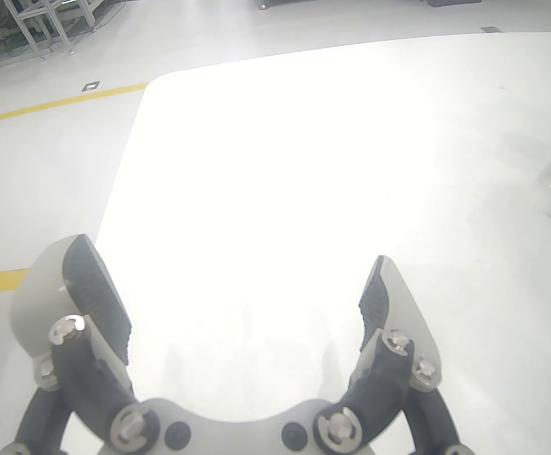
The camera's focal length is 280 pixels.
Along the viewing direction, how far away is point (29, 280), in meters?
0.07

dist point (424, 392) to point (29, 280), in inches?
5

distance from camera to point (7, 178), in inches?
58

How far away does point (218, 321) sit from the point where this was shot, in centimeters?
21

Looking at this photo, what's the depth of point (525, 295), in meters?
0.22

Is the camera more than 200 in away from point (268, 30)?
No

